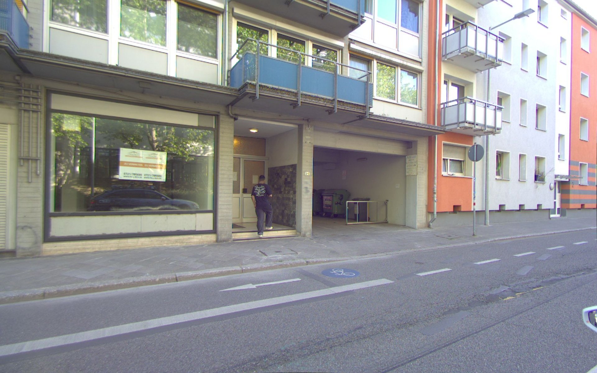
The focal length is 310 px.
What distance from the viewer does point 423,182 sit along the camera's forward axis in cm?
1234

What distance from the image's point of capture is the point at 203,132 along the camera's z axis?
8.82 metres

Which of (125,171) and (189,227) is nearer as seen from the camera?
(125,171)

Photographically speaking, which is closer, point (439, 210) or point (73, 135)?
point (73, 135)

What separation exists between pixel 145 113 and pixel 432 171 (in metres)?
10.2

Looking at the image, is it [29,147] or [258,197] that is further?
[258,197]

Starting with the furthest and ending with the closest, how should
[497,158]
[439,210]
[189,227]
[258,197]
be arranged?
[497,158], [439,210], [258,197], [189,227]

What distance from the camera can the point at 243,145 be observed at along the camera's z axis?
11.1 m

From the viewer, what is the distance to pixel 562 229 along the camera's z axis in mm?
12996

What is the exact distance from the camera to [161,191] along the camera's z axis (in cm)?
1987

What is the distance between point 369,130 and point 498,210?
358 inches

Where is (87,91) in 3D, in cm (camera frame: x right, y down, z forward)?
(-473, -206, 678)

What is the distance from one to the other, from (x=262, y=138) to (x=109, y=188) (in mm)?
12691

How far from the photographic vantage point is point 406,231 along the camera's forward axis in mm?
10944

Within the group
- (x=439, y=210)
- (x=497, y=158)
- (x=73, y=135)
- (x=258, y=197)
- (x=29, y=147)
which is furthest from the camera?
(x=497, y=158)

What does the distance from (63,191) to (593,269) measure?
1503 cm

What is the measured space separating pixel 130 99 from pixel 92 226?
293cm

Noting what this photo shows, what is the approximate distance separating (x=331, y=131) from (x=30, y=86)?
313 inches

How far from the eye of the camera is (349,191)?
15.8 metres

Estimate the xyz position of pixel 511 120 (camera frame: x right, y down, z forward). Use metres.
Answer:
(10.62, -3.29, 15.40)

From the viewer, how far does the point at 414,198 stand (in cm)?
1211

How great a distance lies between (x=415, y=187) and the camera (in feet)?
39.8

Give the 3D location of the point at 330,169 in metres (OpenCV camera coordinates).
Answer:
(1.66, -1.03, 17.27)
